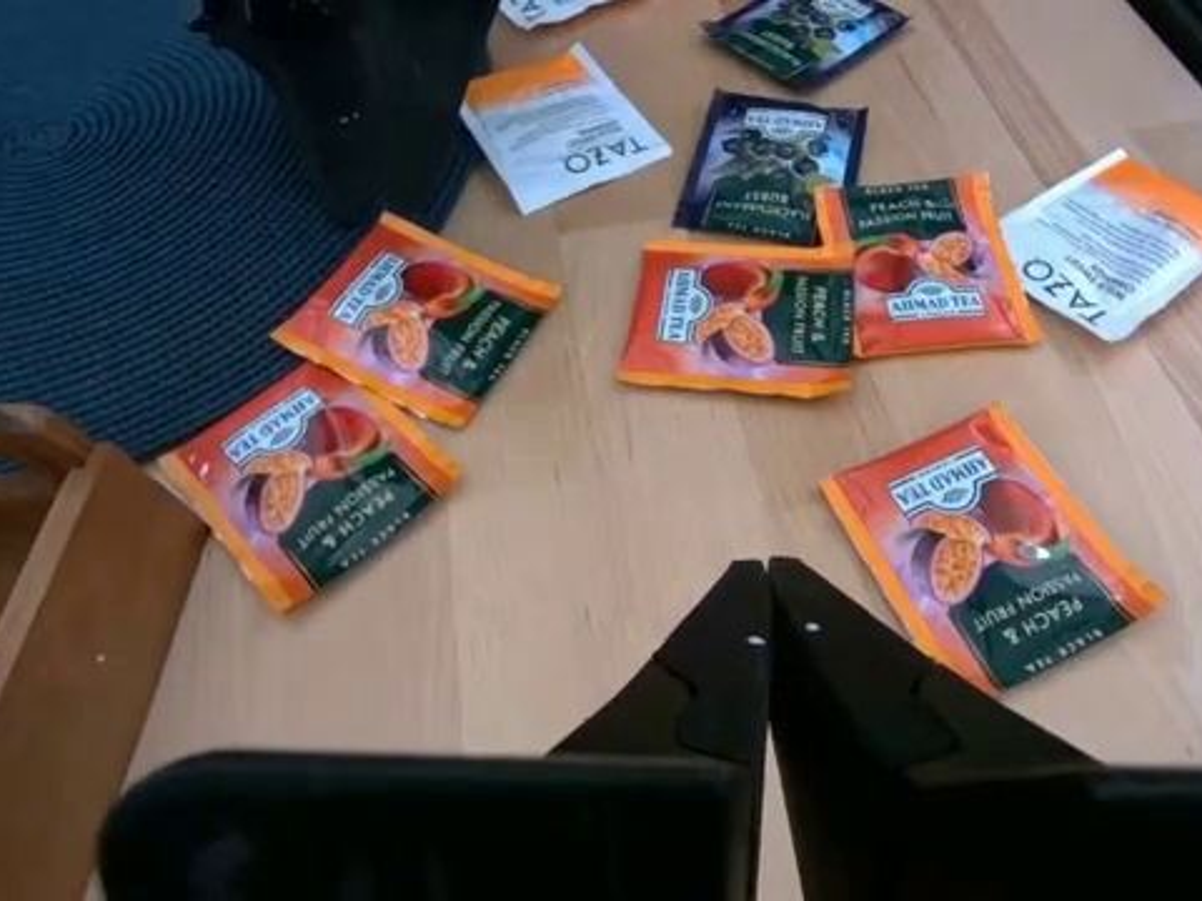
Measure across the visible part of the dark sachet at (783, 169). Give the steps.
Real span ≈ 6.4 cm
Edge pixels: (694, 156), (855, 181)
Span in the image = √((855 - 694)² + (181 - 156)²) = 163 px
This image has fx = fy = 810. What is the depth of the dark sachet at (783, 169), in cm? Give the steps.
Distance from the camera = focal length · real span / span in the image = 810 · 6.4 / 163 = 31.8 cm
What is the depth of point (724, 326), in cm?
27.4
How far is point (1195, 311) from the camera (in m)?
0.275
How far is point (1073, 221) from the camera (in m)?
0.294
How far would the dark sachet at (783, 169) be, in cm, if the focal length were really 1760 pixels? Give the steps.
Distance from the camera = focal length · real span / span in the image = 1760 · 6.4 / 163 = 69.1 cm
